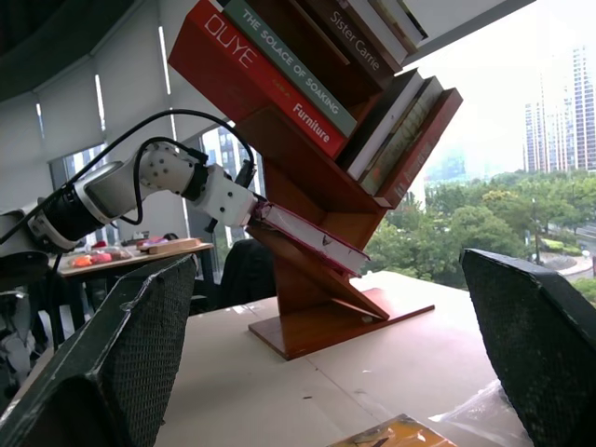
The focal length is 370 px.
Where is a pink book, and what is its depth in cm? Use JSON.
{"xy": [338, 253], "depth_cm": 50.5}
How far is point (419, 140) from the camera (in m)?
0.495
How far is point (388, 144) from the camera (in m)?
0.496
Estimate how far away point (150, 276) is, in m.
0.075
